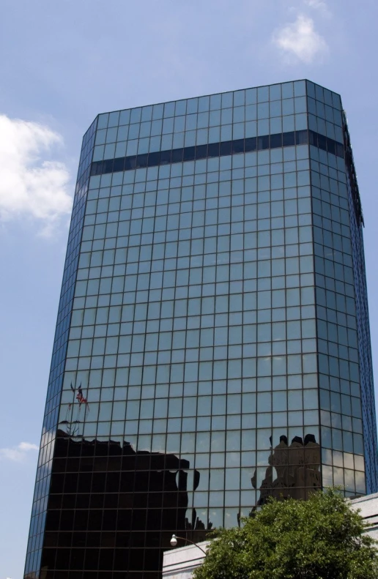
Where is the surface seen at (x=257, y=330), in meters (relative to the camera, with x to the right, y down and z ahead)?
(6.97, 4.18, 68.88)

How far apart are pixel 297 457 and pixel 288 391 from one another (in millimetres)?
6407

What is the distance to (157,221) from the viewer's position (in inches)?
3142

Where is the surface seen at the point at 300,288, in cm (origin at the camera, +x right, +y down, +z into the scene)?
(1153, -15, 6981)

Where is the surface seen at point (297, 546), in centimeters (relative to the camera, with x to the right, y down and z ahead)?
(572, 1353, 3559)

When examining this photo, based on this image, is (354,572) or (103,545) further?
(103,545)

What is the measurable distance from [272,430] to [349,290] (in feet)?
59.9

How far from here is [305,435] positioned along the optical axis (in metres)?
62.1

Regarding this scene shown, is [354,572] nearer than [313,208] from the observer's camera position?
Yes

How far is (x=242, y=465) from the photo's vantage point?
62875mm

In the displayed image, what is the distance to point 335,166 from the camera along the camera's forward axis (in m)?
78.7

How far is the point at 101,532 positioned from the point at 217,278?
28.5 meters

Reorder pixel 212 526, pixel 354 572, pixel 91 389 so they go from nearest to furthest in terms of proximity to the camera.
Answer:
pixel 354 572 → pixel 212 526 → pixel 91 389

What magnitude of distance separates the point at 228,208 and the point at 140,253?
1143cm

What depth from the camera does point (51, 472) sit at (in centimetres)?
7000

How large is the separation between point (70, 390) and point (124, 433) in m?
9.00

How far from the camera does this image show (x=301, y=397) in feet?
210

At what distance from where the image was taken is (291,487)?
60250 millimetres

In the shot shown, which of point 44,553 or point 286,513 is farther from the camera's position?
point 44,553

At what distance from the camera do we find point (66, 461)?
69812 millimetres

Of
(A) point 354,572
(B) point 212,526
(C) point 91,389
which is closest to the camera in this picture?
(A) point 354,572

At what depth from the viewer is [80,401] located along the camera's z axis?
7262cm

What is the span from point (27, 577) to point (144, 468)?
1741 centimetres
